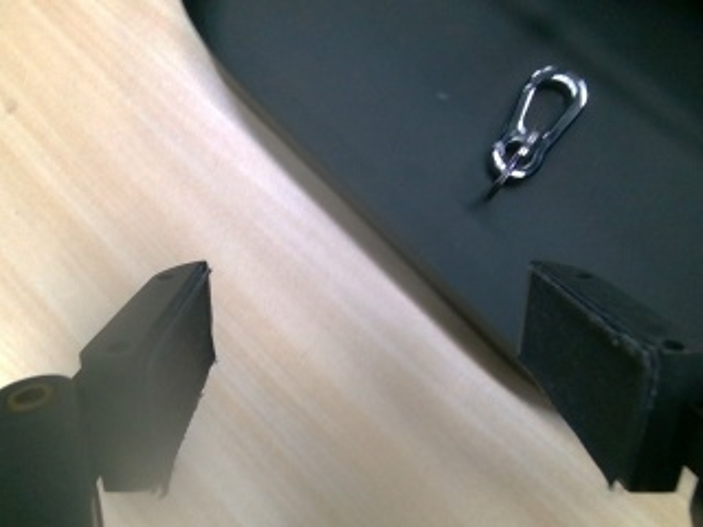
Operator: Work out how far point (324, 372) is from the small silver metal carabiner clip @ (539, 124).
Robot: 126 mm
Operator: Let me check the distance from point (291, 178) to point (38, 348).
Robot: 118 mm
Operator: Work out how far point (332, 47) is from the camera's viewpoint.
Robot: 195 mm
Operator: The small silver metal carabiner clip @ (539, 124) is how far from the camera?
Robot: 188 mm
